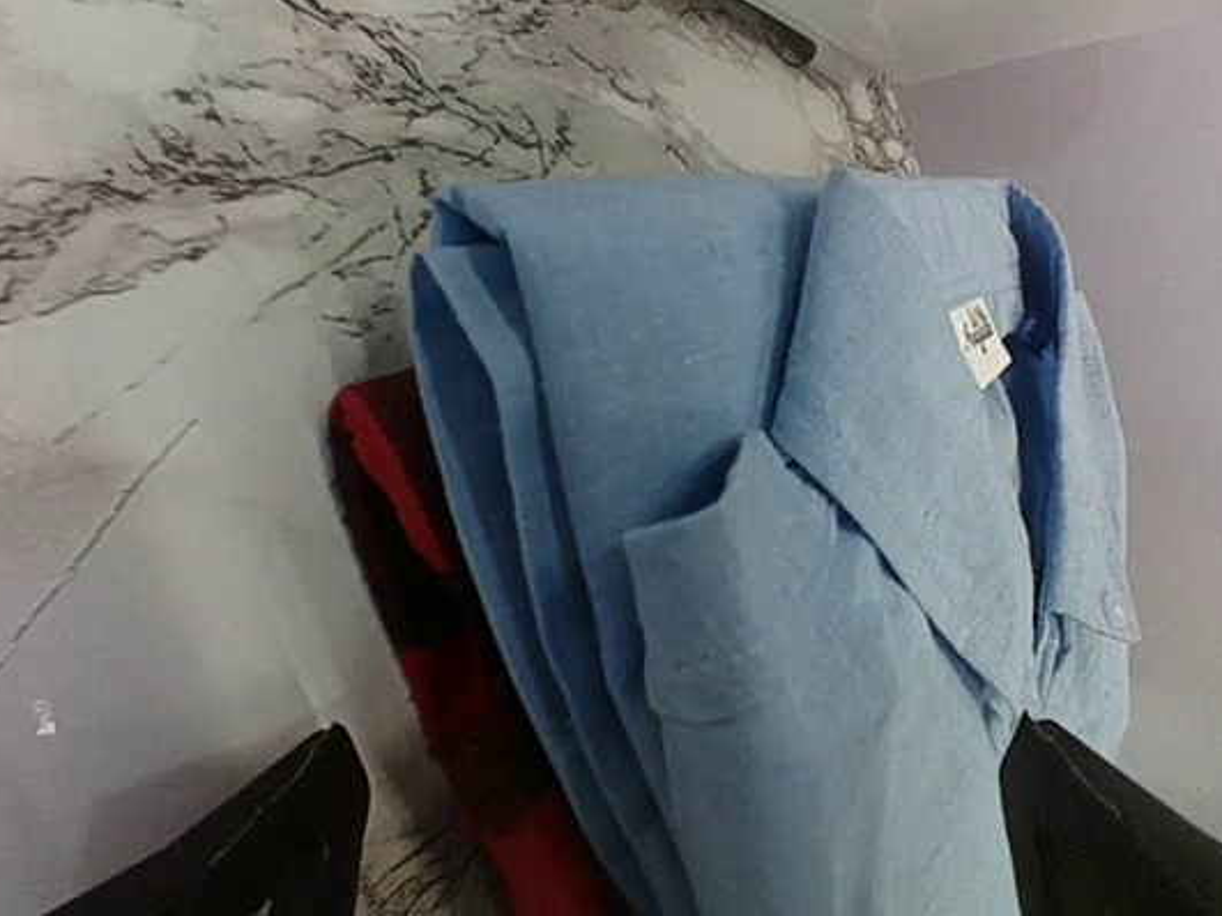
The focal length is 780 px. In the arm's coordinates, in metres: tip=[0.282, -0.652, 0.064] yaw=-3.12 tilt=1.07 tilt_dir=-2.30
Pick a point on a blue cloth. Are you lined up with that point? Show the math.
Blue cloth: at (742, 611)
Spot straight below the gripper: (684, 783)
Offset right in the picture ≈ -0.008 m, after correcting for the viewing angle (in raw pixels, the point is right of the landing spot)
Offset up in the picture ≈ 0.023 m
Picture right, in the arm's axes = (cos(yaw), sin(yaw)) = (cos(-3.12), sin(-3.12)) = (-1.000, -0.022)
Picture up, in the arm's axes = (-sin(yaw), cos(yaw)) = (0.022, -1.000)
Move = offset right * picture right + offset up * picture up = -0.008 * (-1.000, -0.022) + 0.023 * (0.022, -1.000) = (0.009, -0.023) m
New position = tip + move = (0.282, -0.652) + (0.009, -0.023) = (0.291, -0.675) m
Length of the move = sqrt(0.009^2 + (-0.023)^2) = 0.025 m
Lined up (within 0.02 m)? 0.025 >= 0.02, so no
